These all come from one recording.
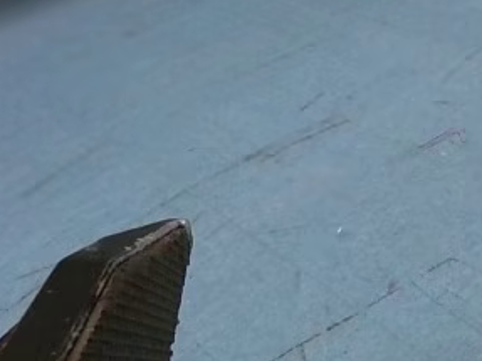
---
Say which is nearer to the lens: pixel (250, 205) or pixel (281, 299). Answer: pixel (281, 299)
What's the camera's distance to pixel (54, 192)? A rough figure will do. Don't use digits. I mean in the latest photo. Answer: twenty-seven centimetres
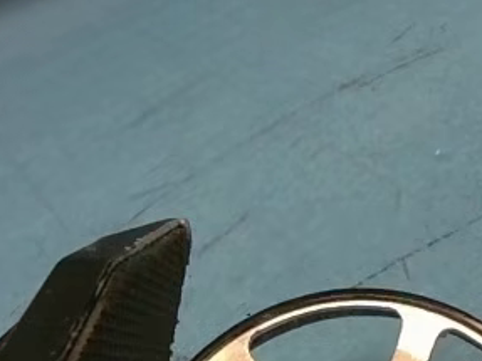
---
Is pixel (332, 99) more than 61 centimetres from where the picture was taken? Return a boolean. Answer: false
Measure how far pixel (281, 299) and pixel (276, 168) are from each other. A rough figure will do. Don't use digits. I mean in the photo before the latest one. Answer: seven centimetres
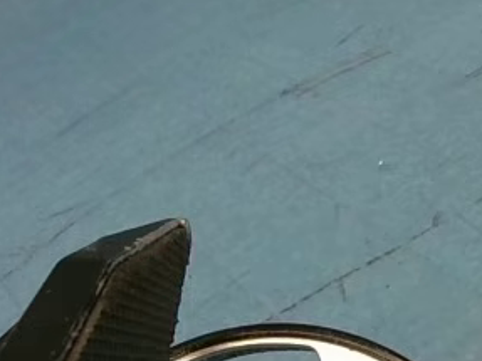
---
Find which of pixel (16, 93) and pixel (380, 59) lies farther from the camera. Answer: pixel (16, 93)
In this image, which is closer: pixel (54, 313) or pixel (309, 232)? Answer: pixel (54, 313)
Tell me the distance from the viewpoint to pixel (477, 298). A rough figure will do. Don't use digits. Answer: sixteen centimetres
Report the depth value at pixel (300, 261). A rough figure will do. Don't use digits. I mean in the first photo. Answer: twenty-one centimetres
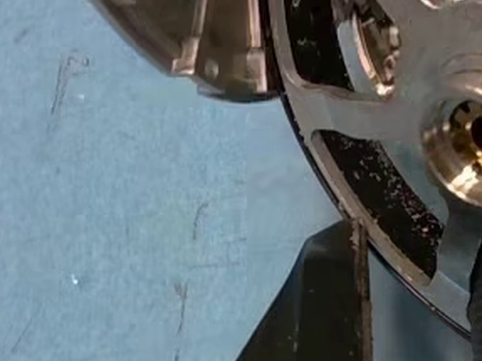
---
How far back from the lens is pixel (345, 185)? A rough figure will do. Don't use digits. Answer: eleven centimetres
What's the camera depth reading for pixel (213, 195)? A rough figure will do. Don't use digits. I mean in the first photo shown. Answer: twenty-five centimetres
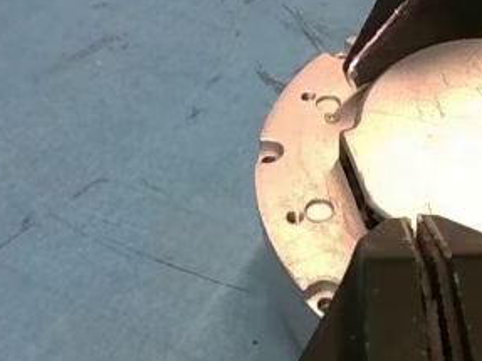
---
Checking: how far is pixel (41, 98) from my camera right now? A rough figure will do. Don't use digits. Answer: twenty-one centimetres
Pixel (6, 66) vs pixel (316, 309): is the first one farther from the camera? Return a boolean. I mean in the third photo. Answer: true
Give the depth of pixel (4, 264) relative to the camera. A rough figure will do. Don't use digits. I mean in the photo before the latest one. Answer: nineteen centimetres
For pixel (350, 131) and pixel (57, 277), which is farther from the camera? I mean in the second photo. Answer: pixel (350, 131)
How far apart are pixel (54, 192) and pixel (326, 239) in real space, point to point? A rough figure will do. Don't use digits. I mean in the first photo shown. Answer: eleven centimetres
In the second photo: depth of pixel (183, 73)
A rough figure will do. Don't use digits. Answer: thirty-one centimetres
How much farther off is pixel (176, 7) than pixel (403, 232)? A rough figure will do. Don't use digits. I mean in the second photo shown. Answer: seventeen centimetres
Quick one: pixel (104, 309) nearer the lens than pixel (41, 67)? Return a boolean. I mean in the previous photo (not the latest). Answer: true
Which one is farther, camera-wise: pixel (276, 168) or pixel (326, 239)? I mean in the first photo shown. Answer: pixel (276, 168)
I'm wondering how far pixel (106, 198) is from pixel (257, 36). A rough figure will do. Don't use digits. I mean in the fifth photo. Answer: eight centimetres
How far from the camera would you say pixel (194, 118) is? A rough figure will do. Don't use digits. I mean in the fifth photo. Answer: twenty centimetres
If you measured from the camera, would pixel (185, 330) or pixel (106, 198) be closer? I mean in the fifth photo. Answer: pixel (185, 330)
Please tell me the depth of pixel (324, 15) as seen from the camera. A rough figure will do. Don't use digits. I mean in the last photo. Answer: twenty-three centimetres
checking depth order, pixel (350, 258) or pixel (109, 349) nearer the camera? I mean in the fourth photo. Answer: pixel (350, 258)
